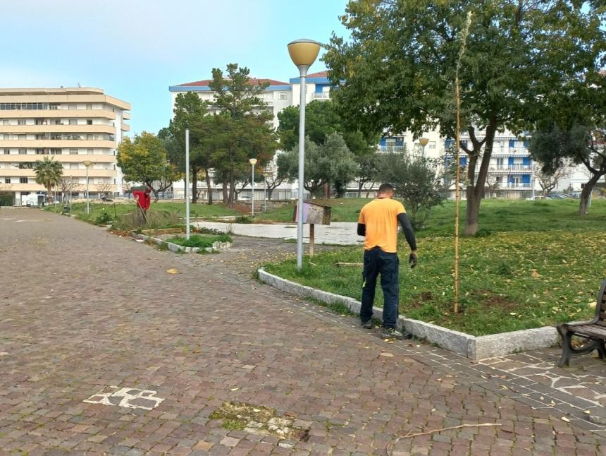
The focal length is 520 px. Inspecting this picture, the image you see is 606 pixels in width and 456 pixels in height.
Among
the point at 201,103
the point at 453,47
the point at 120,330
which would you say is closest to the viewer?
the point at 120,330

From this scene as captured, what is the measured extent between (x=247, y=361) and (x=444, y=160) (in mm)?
4583

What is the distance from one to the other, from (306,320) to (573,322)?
121 inches

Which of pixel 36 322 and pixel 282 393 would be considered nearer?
pixel 282 393

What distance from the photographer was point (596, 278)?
7.77 meters

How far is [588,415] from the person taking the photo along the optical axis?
3.84 metres

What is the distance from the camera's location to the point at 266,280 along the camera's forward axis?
375 inches

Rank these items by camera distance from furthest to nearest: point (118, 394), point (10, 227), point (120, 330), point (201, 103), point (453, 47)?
1. point (201, 103)
2. point (10, 227)
3. point (453, 47)
4. point (120, 330)
5. point (118, 394)

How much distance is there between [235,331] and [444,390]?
2.66m

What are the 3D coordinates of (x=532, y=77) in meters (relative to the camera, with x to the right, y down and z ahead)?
(6.31, -4.14, 14.24)

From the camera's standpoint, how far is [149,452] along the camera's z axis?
324 centimetres

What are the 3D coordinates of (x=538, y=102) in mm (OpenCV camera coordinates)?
(6581, -3523, 14508)

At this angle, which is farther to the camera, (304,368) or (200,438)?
(304,368)

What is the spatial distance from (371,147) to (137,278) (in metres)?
52.6

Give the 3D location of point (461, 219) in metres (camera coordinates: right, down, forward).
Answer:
(7.62, -0.42, 24.97)

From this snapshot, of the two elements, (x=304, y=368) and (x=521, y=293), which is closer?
(x=304, y=368)

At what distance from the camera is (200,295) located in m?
8.45

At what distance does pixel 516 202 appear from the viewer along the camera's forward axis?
127ft

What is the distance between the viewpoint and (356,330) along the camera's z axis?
628cm

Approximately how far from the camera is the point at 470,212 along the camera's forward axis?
16.1 m

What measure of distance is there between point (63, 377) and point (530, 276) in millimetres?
6759

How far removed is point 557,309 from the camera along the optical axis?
20.6ft

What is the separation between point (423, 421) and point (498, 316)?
2665 mm
